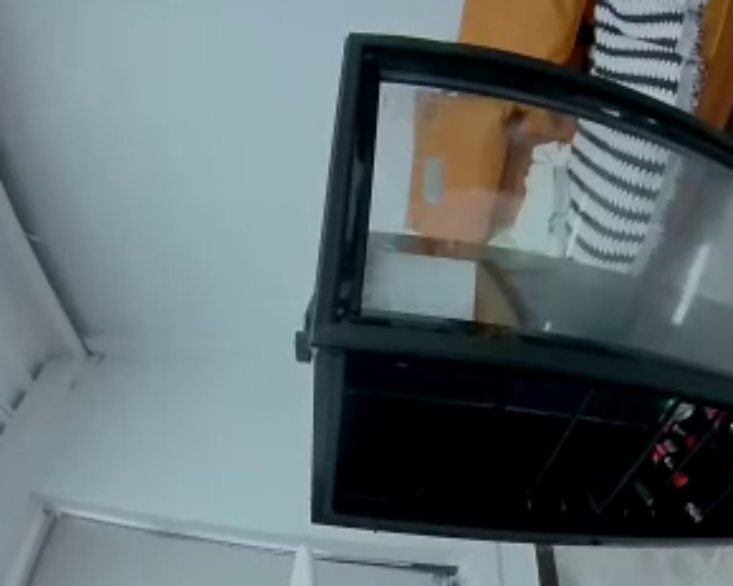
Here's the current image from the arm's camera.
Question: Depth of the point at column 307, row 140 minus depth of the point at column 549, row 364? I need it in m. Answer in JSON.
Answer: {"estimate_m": 1.24}

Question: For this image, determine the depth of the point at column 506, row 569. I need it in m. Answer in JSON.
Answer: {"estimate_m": 1.31}

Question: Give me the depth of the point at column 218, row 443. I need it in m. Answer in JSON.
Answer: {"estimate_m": 1.68}

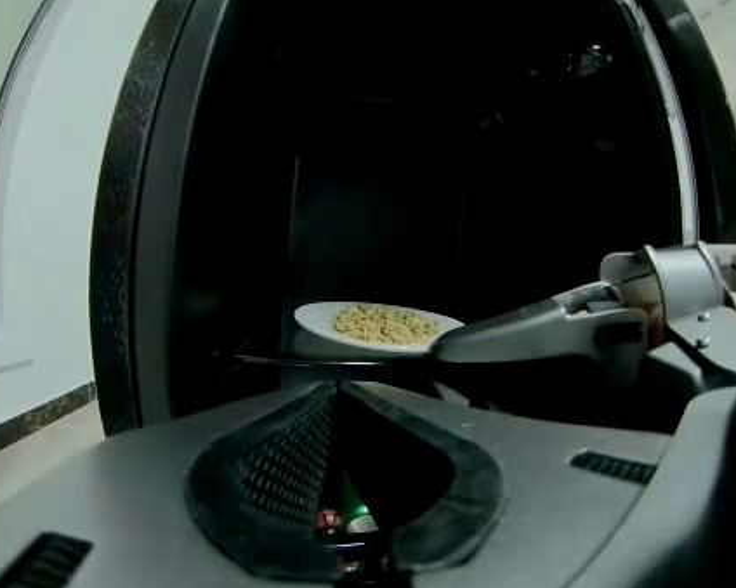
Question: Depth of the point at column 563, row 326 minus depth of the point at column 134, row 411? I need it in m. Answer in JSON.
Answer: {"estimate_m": 0.03}

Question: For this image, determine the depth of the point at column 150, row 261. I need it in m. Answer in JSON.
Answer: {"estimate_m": 0.07}

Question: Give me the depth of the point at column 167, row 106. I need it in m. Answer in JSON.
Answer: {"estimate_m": 0.06}

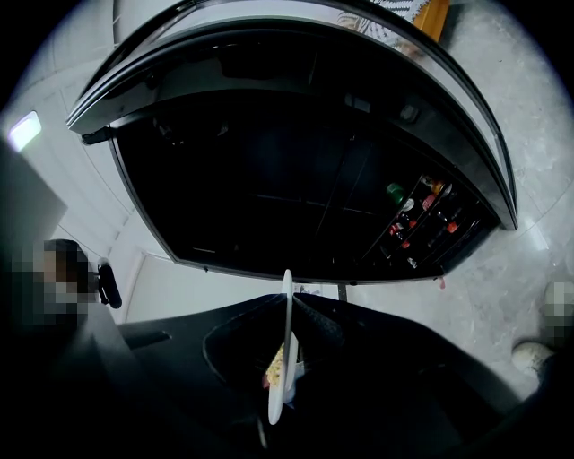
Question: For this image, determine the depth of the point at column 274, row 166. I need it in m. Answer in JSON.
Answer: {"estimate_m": 0.42}

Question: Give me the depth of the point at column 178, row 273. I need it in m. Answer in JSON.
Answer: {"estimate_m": 1.22}

